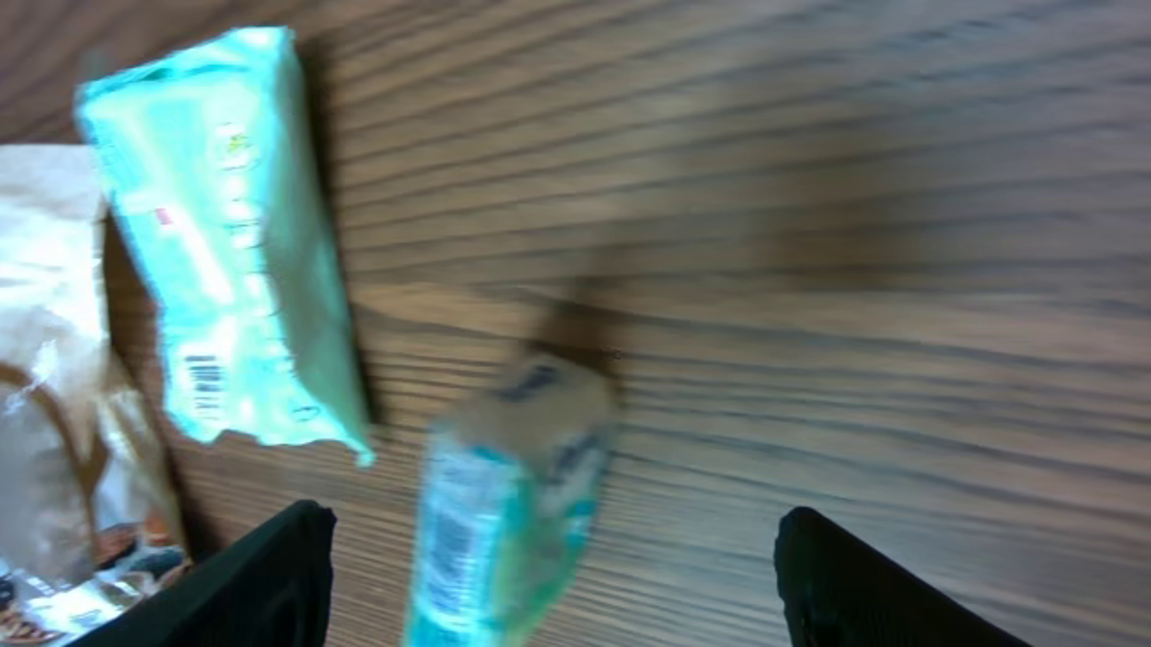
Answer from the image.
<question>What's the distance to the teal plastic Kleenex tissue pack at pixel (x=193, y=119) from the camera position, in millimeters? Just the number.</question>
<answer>152</answer>
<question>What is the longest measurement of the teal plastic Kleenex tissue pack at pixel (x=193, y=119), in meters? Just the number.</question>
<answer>0.117</answer>
